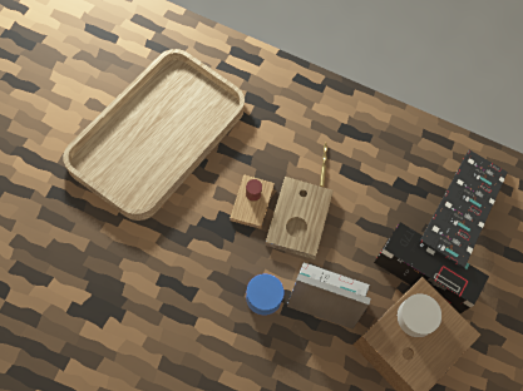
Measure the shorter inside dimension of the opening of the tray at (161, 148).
around 0.132 m
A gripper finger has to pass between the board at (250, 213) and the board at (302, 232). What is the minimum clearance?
around 0.011 m
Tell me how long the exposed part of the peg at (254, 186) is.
around 0.025 m
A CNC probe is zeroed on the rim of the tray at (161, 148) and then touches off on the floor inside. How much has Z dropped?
around 0.017 m
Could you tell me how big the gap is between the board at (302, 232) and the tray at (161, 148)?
around 0.107 m
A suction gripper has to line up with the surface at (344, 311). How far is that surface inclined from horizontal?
around 79 degrees
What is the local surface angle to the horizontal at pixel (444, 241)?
around 17 degrees
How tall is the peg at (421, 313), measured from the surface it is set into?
around 0.021 m
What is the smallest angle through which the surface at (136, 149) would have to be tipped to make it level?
around 0 degrees
